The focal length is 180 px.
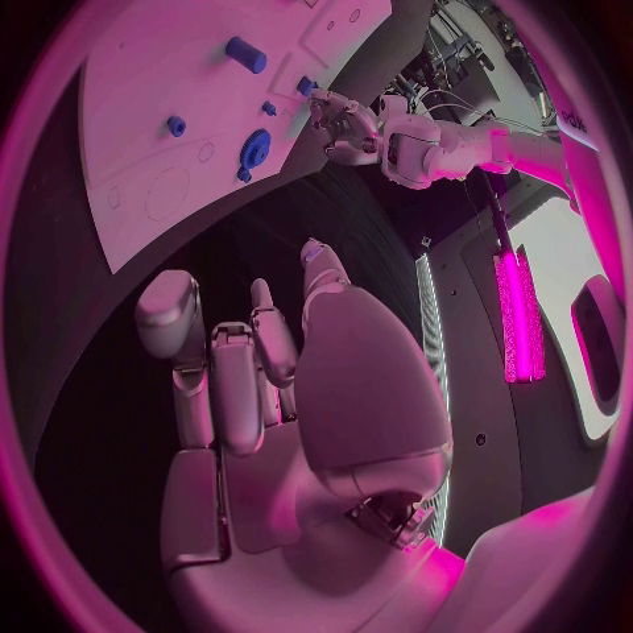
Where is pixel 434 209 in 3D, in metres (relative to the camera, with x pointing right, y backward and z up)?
(1.905, -2.188, 1.341)

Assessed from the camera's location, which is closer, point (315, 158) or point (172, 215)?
point (172, 215)

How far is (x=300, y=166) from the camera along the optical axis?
494mm

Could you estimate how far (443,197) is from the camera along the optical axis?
6.736 feet

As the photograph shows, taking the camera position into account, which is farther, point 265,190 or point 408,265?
point 408,265

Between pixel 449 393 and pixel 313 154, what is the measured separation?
1.598 meters

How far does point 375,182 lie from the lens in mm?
2363

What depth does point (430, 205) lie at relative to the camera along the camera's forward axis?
2.192 meters

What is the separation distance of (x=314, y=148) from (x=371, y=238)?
4.864 feet

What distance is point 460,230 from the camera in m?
2.018

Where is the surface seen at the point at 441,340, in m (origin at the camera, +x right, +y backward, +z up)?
(1.290, -1.497, -0.194)

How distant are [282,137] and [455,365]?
1725mm

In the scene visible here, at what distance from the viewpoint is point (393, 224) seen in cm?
252.5

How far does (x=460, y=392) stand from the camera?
106.7 centimetres

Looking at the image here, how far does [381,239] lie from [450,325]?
1.102m

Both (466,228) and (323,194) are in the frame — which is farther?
(466,228)

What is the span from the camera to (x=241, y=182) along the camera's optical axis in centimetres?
28.6

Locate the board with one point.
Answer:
[158, 79]
